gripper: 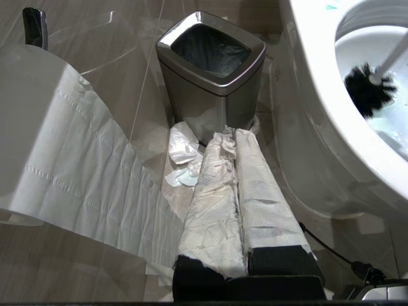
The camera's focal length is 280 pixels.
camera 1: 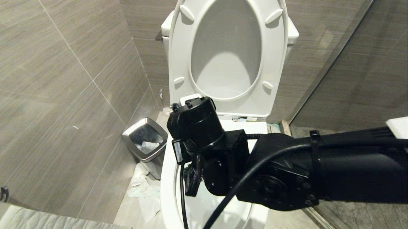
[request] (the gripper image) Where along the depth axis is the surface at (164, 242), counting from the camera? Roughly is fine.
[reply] About 17 in
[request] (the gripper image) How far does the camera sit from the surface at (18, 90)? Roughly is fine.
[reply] About 6 in
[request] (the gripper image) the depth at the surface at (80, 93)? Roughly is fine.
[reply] About 8 in
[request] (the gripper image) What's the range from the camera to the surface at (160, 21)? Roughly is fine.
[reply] About 28 in
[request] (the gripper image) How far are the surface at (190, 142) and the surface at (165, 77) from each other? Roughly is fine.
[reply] About 9 in
